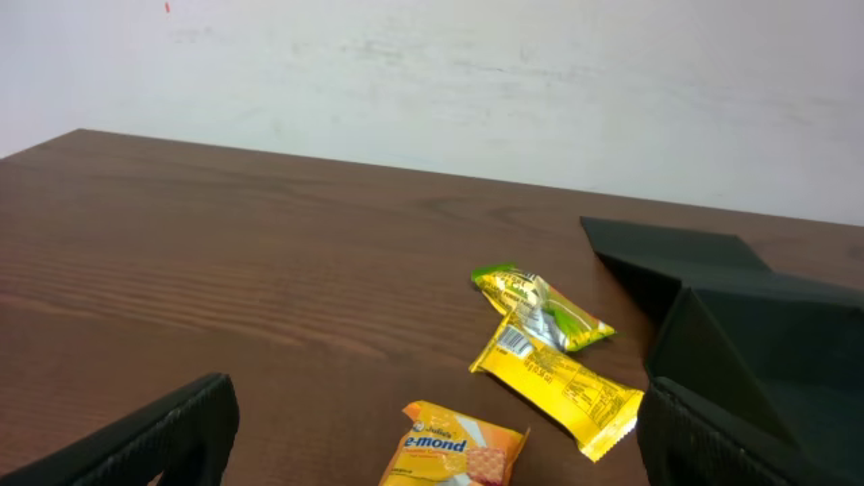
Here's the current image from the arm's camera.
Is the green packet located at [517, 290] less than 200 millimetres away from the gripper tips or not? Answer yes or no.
no
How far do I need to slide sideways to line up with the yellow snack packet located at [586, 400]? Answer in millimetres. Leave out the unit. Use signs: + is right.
95
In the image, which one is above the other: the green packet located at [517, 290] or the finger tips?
the green packet located at [517, 290]
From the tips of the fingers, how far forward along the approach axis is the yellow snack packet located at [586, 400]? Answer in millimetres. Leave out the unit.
131
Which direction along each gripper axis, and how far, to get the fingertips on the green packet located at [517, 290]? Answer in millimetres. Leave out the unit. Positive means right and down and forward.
(69, 125, 242)
